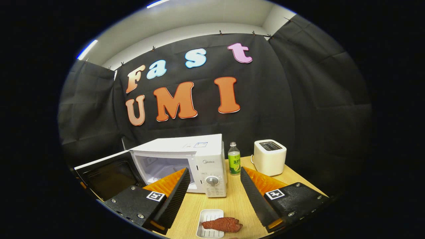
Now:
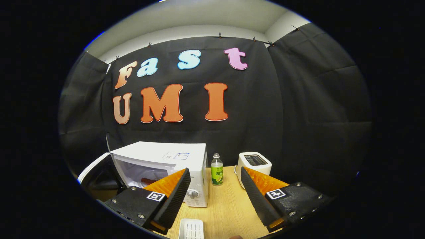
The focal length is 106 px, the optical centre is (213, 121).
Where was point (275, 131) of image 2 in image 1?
[287, 120]
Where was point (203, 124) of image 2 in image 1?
[216, 117]
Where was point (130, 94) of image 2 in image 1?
[143, 96]
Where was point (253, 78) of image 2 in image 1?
[259, 69]
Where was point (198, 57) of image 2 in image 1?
[203, 55]
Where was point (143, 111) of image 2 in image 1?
[158, 110]
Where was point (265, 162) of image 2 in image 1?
[280, 147]
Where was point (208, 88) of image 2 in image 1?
[218, 82]
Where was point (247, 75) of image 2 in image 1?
[253, 67]
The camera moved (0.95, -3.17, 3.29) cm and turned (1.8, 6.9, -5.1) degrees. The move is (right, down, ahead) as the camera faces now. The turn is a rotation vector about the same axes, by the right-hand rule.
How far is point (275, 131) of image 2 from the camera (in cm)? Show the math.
Same point in image 1: (287, 120)
Lens distortion: too large to triangulate
Depth by eye ~ 73.3 cm
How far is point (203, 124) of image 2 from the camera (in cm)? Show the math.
Same point in image 1: (216, 117)
Lens distortion: small
Without the rotation = (216, 117) rotated by (-1.8, -6.9, 5.1) degrees = (203, 120)
Shift in y = 120 - 124 = -4 px, too small to triangulate
Depth by eye ~ 70.3 cm
